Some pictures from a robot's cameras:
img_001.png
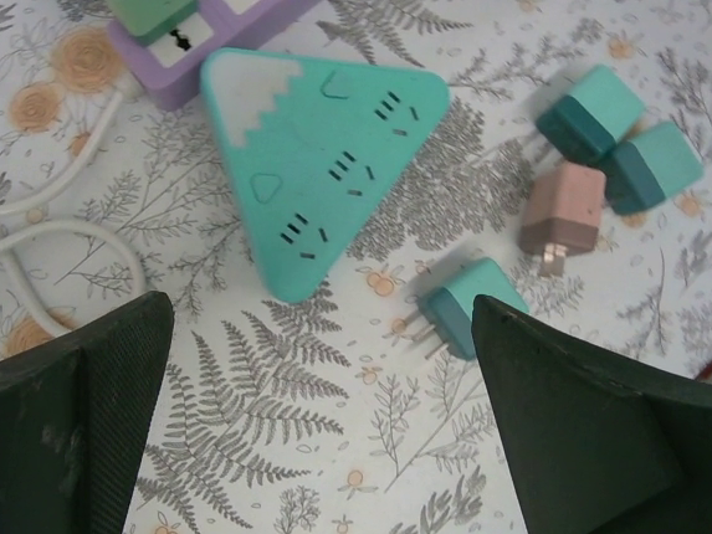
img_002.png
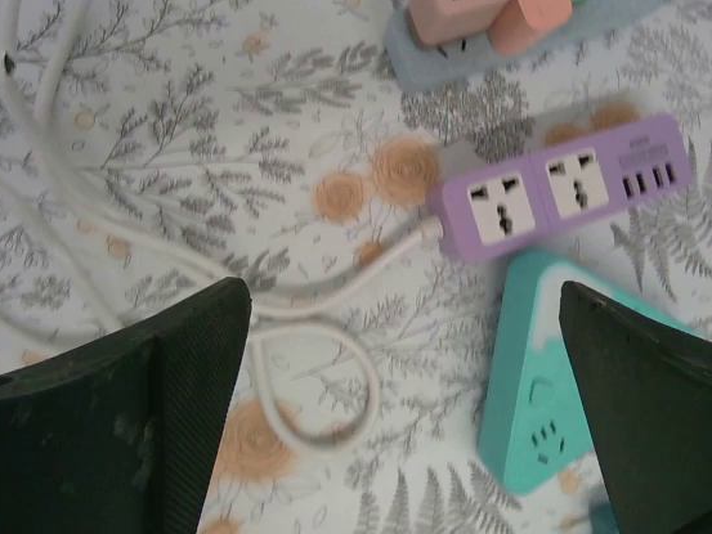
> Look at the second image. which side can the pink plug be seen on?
right
